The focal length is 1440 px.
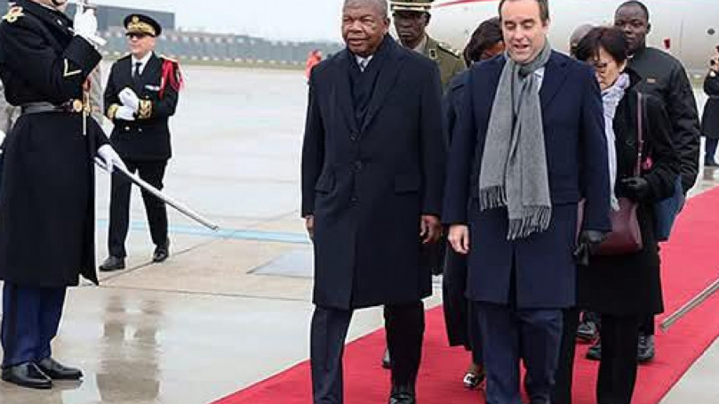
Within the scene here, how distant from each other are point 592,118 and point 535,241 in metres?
0.51

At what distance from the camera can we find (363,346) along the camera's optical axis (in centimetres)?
732

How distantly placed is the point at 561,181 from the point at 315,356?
3.92 ft

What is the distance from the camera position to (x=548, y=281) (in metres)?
5.37

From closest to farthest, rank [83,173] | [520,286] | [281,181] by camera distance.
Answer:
[520,286]
[83,173]
[281,181]

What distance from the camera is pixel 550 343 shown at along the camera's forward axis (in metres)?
5.45

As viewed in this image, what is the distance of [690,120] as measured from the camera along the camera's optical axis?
6.62 metres

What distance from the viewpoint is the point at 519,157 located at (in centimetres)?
527

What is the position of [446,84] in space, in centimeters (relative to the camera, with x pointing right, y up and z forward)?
(45, 60, 739)

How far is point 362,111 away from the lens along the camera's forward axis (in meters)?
5.67

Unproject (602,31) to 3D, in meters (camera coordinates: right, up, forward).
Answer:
(1.02, 0.71, 6.05)

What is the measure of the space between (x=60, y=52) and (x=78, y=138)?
1.30 ft

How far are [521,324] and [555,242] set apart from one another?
1.19ft

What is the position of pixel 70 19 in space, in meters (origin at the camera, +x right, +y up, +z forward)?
(-1.27, 0.81, 6.37)

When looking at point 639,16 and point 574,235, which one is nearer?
point 574,235

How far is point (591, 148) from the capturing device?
17.7 feet

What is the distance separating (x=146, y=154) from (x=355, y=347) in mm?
2751

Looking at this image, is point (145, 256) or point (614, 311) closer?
point (614, 311)

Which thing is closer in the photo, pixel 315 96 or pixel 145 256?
pixel 315 96

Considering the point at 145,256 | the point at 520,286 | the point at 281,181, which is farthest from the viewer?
the point at 281,181

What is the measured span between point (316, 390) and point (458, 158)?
3.51 feet

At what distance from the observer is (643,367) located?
7005mm

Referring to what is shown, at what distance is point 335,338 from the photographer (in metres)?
5.66
